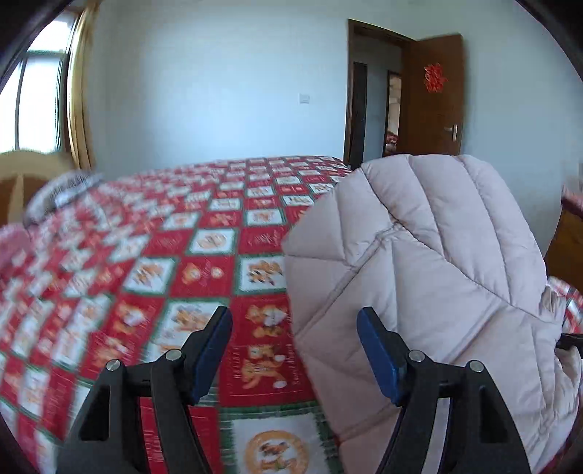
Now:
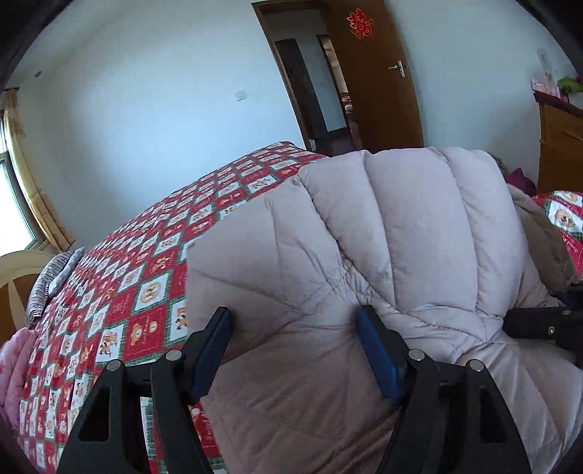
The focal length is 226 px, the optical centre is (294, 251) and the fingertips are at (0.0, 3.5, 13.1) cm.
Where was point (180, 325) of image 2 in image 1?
[253, 279]
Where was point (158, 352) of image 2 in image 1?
[225, 298]
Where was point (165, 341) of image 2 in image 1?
[234, 288]
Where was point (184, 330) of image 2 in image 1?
[259, 285]
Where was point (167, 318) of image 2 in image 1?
[236, 270]
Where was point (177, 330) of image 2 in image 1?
[251, 283]
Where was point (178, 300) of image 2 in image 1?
[249, 257]
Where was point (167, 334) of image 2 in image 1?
[236, 284]
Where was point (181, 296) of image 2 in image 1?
[253, 254]
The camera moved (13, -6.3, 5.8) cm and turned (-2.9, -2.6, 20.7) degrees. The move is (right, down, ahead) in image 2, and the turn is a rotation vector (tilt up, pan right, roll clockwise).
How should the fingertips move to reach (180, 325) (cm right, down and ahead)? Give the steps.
In image 1: (253, 279)
Lens distortion: too large to triangulate
Depth ≈ 27.2 cm
Right of the camera ≈ -15.9 cm
Down from the camera ≈ 10.3 cm
From the fingertips = (right, down, depth) - fingertips = (-15.9, 10.3, 27.2) - (0.0, 3.5, 13.1) = (-15.9, 6.8, 14.1) cm
If I closed now, would that point be between the fingertips? no
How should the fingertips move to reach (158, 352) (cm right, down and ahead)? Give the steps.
In image 1: (225, 298)
Lens distortion: too large to triangulate
Depth ≈ 24.2 cm
Right of the camera ≈ -18.5 cm
Down from the camera ≈ 13.7 cm
From the fingertips = (right, down, depth) - fingertips = (-18.5, 13.7, 24.2) - (0.0, 3.5, 13.1) = (-18.5, 10.2, 11.1) cm
If I closed now, would that point be between the fingertips? no
